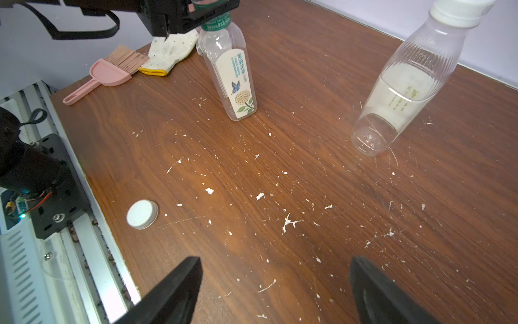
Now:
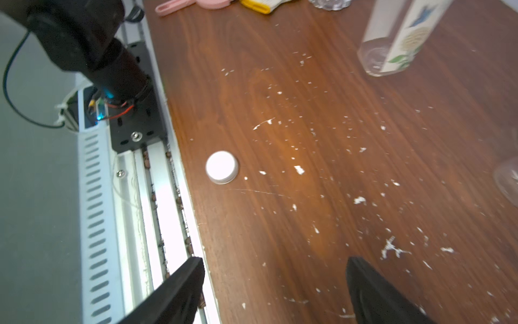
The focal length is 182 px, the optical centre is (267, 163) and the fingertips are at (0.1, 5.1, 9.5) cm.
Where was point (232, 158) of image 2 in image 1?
[149, 203]
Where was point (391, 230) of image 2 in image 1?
[286, 209]
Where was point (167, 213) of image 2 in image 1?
[101, 273]
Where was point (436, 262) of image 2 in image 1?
[322, 219]
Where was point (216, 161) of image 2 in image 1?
[135, 211]
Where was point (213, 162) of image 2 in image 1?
[133, 212]
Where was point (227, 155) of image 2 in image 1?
[145, 202]
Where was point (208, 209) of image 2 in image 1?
[136, 253]
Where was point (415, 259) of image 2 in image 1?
[307, 224]
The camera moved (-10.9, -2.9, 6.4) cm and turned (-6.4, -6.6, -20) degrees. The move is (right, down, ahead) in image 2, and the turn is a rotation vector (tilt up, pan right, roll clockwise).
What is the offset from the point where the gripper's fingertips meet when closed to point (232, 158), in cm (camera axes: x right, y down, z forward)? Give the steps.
In image 1: (149, 203)
Lens distortion: small
Corrected for the turn = (149, 203) rotated by (6.4, 6.6, 20) degrees = (174, 145)
Shift in x = 174 - 232 = -58 px
Pixels from centre = 174 - 267 = -93 px
Depth = (focal length * move right - pixels from centre * move ahead) / shift = (182 * (-10.9) - (-93) * 6.4) / (-58) = (-1983.8 - (-595.2)) / (-58) = -1388.6 / (-58) = 23.9 cm
Right of the camera = (x - centre x) * depth / focal length = (232 - 267) * 23.9 / 182 = -4.6 cm
Down from the camera = (y - centre y) * depth / focal length = (158 - 163) * 23.9 / 182 = -0.7 cm
From the fingertips = (right, down, depth) - fingertips = (-4.6, -0.7, 23.9) - (0.1, 5.1, 9.5) = (-4.7, -5.8, 14.4) cm
If I closed now, would that point be between the fingertips? no
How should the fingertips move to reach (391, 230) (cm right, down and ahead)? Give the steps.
In image 1: (286, 209)
Lens distortion: small
Corrected for the turn = (286, 209) rotated by (6.4, 6.6, 20) degrees = (293, 196)
Shift in x = 293 - 391 = -98 px
Pixels from centre = 293 - 267 = 26 px
Depth = (focal length * move right - pixels from centre * move ahead) / shift = (182 * (-10.9) - 26 * 6.4) / (-98) = (-1983.8 - 166.4) / (-98) = -2150.2 / (-98) = 21.9 cm
Right of the camera ~ 14.8 cm
Down from the camera ~ 7.6 cm
From the fingertips = (right, down, depth) - fingertips = (14.8, 7.6, 21.9) - (0.1, 5.1, 9.5) = (14.7, 2.5, 12.4) cm
If I closed now, would that point be between the fingertips? no
